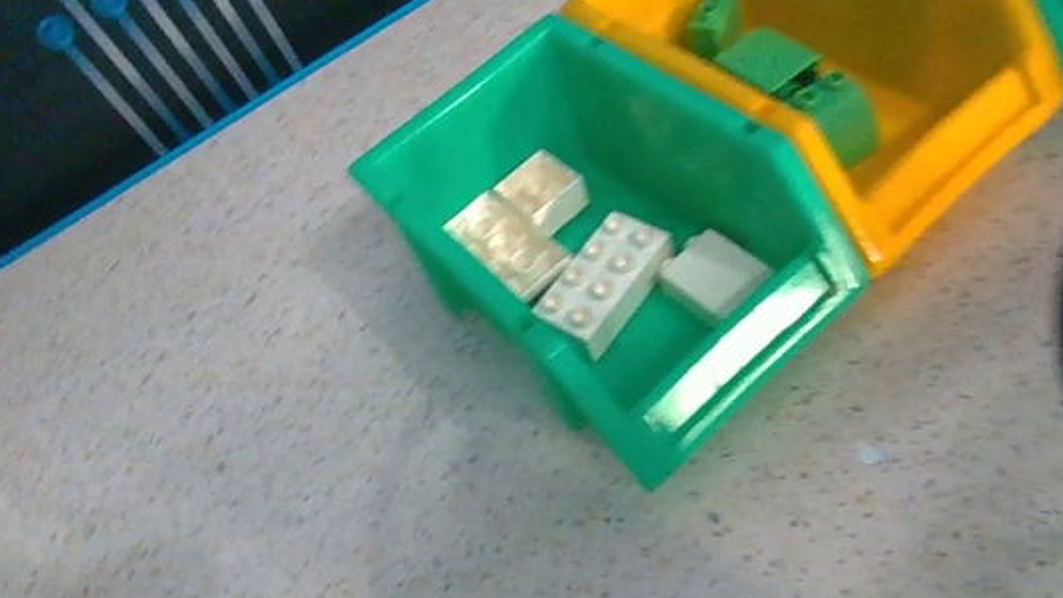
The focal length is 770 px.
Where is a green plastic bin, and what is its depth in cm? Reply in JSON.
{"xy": [672, 157], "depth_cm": 33.3}
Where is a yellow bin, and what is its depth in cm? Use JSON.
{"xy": [923, 8], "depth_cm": 32.9}
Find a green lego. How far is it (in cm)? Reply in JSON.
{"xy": [715, 18], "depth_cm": 37.2}
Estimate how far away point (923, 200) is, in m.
0.301
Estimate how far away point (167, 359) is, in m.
0.416
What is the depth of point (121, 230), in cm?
48.4
